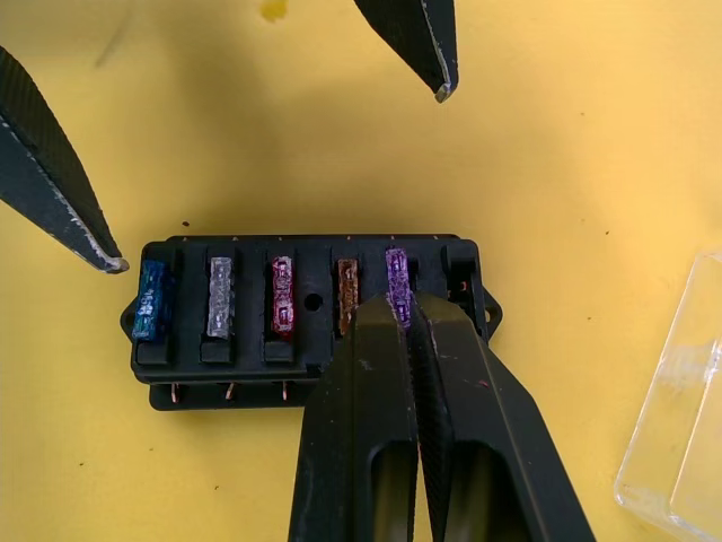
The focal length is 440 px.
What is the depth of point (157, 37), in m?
0.165
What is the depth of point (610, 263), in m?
0.151
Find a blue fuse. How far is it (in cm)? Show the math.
Position in the image: (153, 296)
Endpoints: (148, 340), (160, 261)
Size in pixels = √((160 − 148)² + (340 − 261)²) = 80 px
Actual size ≈ 2.0 cm
Distance from the camera = focal length × actual size ÷ size in pixels = 440 × 2.0 ÷ 80 = 11.0 cm
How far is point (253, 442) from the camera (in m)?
0.129
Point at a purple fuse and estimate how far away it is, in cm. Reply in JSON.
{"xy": [397, 264], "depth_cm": 11.2}
